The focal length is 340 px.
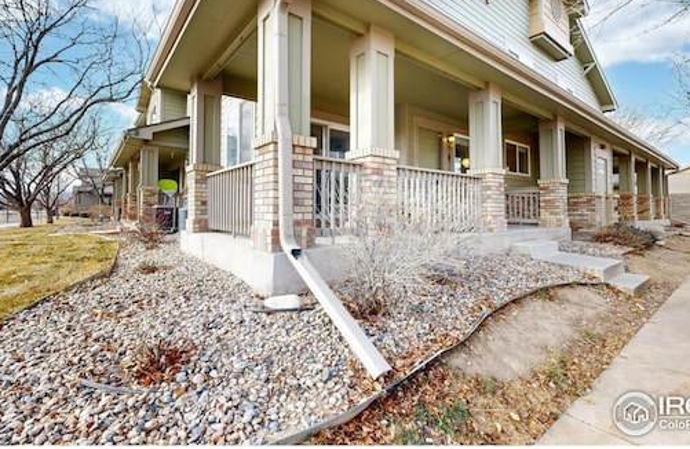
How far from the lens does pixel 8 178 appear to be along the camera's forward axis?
15.9 m

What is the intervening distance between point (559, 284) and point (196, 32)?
18.3ft

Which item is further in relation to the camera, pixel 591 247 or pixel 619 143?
pixel 619 143

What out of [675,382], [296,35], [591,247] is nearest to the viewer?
[675,382]

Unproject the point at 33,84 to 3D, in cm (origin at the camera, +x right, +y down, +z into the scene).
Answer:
(-667, -298, 727)

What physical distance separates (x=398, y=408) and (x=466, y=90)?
683 cm

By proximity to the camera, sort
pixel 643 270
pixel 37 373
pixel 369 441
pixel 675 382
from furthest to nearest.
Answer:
pixel 643 270, pixel 675 382, pixel 37 373, pixel 369 441

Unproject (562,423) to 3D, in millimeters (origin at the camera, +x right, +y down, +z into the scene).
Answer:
(1285, 1181, 1968)

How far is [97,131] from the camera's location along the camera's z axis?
1482 centimetres

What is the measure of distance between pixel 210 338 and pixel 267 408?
90 centimetres

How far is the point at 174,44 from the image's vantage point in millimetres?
4728

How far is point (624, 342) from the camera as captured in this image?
3133 mm

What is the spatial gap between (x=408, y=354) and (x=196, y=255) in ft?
12.9

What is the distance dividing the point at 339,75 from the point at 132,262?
4662 millimetres

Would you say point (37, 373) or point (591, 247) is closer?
point (37, 373)

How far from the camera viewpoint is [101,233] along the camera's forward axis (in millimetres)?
9336

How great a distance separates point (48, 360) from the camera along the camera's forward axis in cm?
212

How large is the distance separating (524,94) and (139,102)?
49.5ft

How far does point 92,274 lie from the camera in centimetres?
390

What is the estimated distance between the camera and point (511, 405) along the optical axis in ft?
6.92

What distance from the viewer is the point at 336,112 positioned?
7.83m

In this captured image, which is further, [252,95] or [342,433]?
[252,95]

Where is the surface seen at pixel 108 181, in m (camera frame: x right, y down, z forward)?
(-14.10, -2.54, 20.01)
